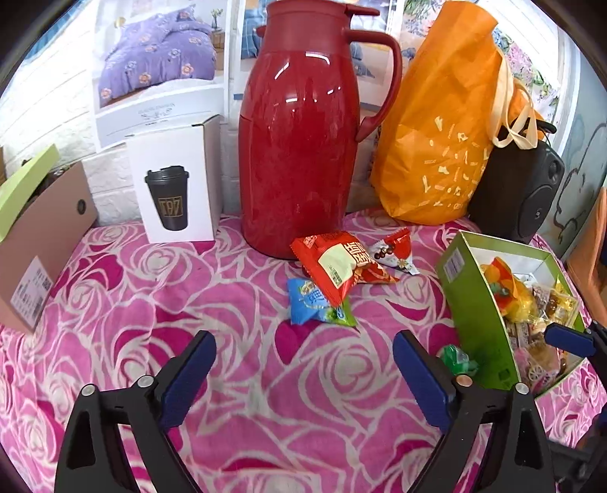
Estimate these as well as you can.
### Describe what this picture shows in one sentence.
Dark gripper jaws reach over a table with a pink rose-patterned cloth, holding a red jug, an orange bag, several boxes and some colourful snack packets.

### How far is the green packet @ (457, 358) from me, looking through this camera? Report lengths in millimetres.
162

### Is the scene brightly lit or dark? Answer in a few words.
Brightly lit

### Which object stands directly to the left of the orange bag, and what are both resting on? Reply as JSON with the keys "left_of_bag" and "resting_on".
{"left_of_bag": "red jug", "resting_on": "pink rose-patterned tablecloth"}

